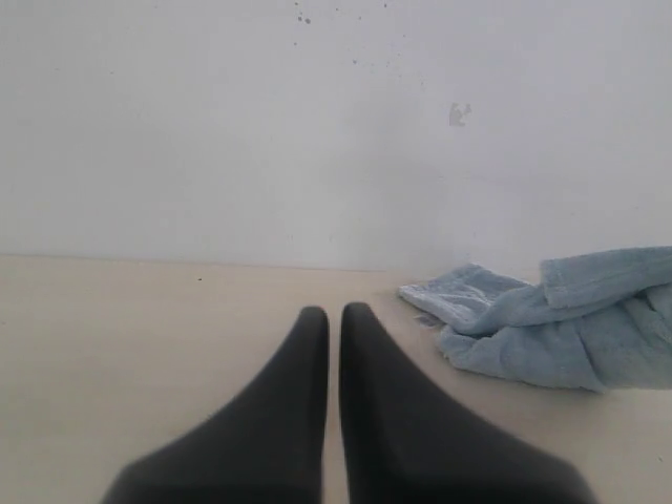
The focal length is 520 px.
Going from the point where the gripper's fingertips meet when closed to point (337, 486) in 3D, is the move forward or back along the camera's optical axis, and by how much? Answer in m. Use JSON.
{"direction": "forward", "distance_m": 0.246}

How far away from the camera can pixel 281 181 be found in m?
0.645

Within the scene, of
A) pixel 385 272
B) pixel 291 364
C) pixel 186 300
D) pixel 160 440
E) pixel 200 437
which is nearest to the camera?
pixel 200 437

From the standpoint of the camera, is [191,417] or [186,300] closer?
[191,417]

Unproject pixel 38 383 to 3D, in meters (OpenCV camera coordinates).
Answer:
(-0.244, 0.128, 0.432)

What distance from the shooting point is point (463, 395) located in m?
0.474

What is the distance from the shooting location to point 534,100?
2.074ft

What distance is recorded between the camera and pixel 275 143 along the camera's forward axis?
24.59 inches

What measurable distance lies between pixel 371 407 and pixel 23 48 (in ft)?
2.058

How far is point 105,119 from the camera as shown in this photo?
0.594 metres

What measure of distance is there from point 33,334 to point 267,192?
0.292 metres

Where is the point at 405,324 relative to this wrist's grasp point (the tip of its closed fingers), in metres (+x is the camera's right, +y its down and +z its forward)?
(0.080, 0.077, 0.466)

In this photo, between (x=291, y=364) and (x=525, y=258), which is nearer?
(x=291, y=364)

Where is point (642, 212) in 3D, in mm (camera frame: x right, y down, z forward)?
(418, -22, 707)

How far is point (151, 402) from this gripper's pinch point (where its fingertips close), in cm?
35.8

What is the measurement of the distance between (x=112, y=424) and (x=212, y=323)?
161mm

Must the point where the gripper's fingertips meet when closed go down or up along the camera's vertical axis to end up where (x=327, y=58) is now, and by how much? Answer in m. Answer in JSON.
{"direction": "up", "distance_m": 0.226}

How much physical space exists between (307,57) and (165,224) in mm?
270

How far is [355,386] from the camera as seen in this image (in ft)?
0.290

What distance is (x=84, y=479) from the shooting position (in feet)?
1.144

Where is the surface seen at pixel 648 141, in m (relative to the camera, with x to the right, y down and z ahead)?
(0.402, -0.112, 0.667)

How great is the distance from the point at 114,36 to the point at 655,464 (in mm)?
644

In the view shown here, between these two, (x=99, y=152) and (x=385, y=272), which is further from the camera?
(x=385, y=272)

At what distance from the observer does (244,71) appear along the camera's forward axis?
1.926ft

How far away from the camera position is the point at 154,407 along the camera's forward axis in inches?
16.50

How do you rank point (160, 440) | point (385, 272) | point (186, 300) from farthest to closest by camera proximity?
point (385, 272) > point (186, 300) > point (160, 440)

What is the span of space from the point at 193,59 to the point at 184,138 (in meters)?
0.091
